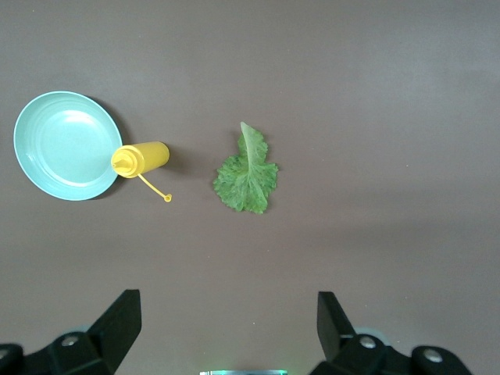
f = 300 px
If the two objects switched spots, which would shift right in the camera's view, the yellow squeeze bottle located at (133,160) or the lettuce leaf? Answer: The yellow squeeze bottle
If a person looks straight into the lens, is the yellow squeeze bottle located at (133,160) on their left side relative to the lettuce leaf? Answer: No
